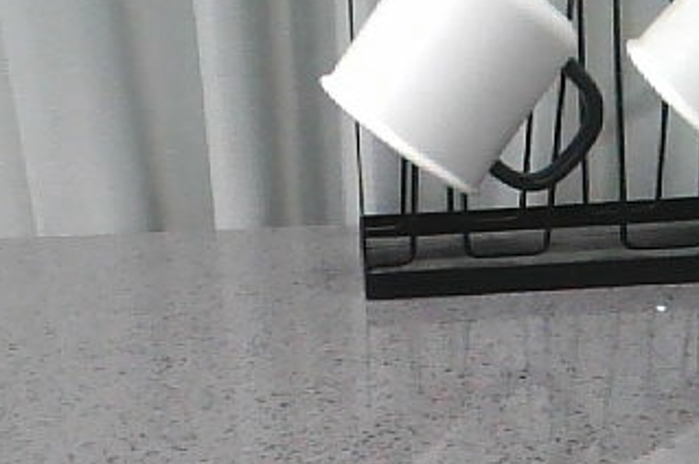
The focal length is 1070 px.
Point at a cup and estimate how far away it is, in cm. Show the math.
Location: (461, 47)
Edges: (376, 6), (584, 157)
Size in pixels = sqrt((584 - 376)^2 + (157 - 6)^2) = 257 px
Physical size ≈ 12.2 cm
Depth = focal length * physical size / size in pixels = 1070 * 12.2 / 257 = 50.8 cm
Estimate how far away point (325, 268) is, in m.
0.606
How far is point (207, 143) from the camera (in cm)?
70.3
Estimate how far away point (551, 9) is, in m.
0.468
